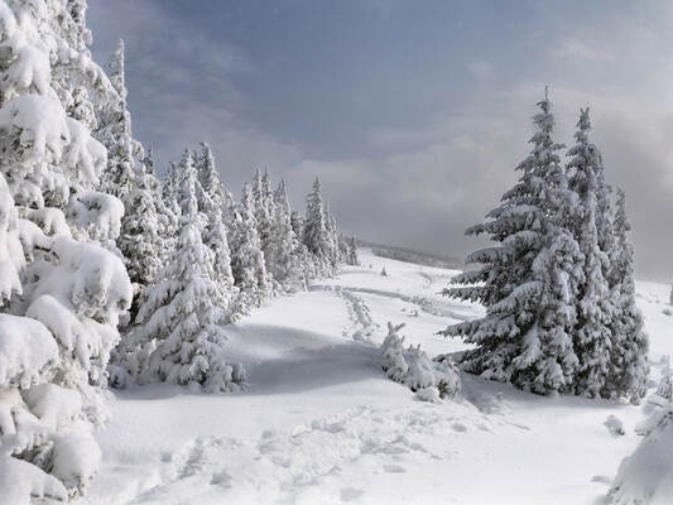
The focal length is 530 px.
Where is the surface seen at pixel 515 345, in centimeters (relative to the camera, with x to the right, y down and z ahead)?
(633, 328, 1866)

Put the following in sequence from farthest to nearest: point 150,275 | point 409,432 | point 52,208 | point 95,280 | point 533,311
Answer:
point 150,275 → point 533,311 → point 409,432 → point 52,208 → point 95,280

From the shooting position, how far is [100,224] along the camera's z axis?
7.04 metres

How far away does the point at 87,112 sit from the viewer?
16388 mm

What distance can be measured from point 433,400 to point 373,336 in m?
14.5

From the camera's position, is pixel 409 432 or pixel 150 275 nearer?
pixel 409 432

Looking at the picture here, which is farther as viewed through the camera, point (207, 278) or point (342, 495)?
point (207, 278)

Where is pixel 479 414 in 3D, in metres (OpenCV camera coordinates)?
(3.61, 4.11, 13.38)

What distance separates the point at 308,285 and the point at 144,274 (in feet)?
140

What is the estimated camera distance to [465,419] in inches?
482

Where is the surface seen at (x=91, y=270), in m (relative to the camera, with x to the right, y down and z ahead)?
(-2.73, 0.20, 5.86)

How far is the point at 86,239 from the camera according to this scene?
7824 millimetres

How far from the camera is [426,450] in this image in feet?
31.7

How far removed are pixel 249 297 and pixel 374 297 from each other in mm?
20809

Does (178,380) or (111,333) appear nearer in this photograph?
(111,333)

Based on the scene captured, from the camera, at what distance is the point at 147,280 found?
22230 mm

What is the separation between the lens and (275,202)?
2790 inches

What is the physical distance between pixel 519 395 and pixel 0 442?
1543cm

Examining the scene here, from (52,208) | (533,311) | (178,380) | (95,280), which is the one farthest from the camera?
(533,311)

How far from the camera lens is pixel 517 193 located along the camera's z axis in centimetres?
1990

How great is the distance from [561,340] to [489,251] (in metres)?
3.87

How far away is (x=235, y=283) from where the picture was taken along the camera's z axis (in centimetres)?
4318

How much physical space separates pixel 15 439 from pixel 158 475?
334 cm
